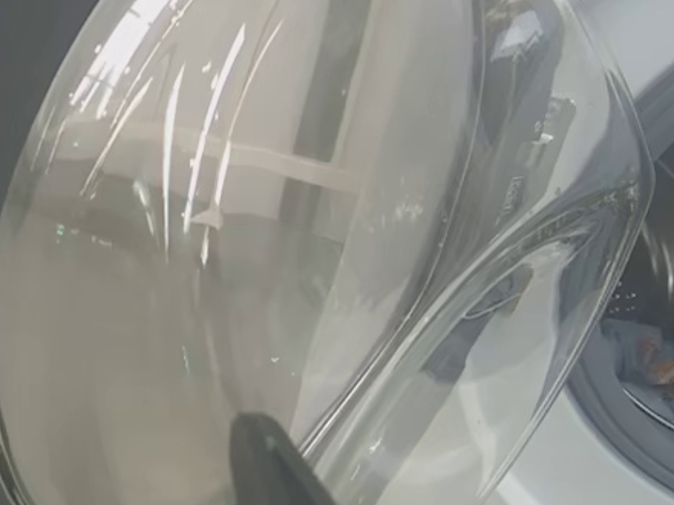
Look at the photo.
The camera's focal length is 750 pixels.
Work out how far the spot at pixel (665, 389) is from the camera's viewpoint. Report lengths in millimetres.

718 millimetres

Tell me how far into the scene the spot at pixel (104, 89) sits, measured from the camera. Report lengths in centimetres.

18.5 centimetres

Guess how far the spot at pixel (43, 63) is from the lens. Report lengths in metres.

0.177 metres

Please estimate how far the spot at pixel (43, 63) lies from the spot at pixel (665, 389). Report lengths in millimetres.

659 millimetres

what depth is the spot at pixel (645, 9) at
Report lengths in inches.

20.2 inches

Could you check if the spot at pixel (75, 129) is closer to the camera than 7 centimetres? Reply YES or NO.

NO

